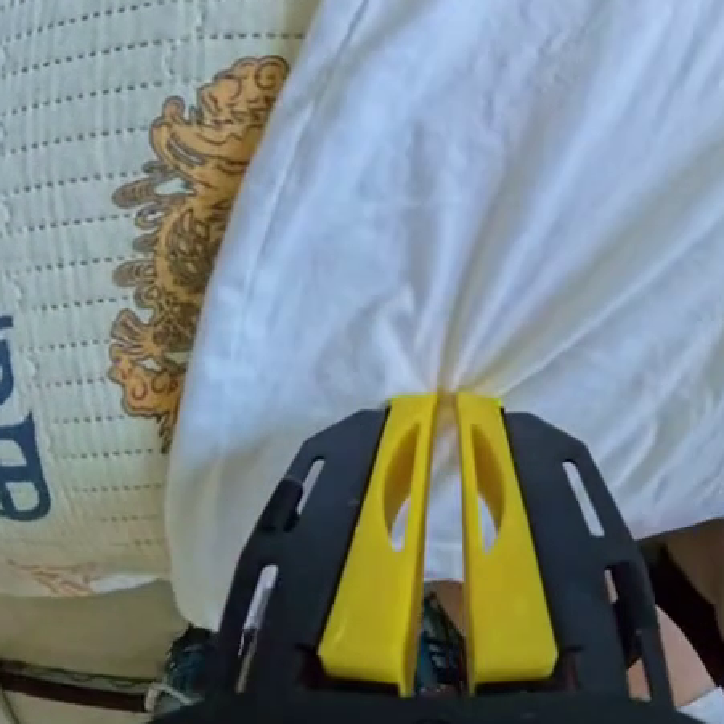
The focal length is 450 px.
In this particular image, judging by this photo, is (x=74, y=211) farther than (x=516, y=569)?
Yes

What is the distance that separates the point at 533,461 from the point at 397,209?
0.09 meters

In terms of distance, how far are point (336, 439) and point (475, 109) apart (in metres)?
0.11

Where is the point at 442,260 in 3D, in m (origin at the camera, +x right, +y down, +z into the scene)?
(0.026, -0.034, 0.147)

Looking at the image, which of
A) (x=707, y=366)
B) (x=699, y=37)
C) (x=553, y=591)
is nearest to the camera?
(x=553, y=591)

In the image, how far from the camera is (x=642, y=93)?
0.415ft

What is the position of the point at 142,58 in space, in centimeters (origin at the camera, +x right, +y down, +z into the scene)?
(-7.3, -9.5, 11.7)

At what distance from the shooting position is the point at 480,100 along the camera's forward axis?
12.9 centimetres

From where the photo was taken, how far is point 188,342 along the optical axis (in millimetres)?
153

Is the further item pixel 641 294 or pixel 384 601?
pixel 641 294

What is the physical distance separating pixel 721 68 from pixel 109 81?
0.734 ft

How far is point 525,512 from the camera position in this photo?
0.08 meters

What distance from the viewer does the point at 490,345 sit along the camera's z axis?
0.515 ft

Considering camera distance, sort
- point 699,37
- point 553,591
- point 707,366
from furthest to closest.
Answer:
point 707,366 > point 699,37 > point 553,591

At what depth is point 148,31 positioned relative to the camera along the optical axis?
4.50 inches

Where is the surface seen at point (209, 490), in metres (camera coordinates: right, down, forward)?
(-0.058, 0.046, 0.160)

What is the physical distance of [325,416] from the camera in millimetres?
159

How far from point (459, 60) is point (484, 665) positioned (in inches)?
6.18

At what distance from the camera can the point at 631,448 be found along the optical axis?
0.18 m

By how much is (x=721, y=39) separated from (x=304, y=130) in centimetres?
16.8

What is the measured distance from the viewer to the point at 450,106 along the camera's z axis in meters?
0.13

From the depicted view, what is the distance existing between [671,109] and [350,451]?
16.8 cm

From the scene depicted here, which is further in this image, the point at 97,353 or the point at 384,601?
the point at 97,353
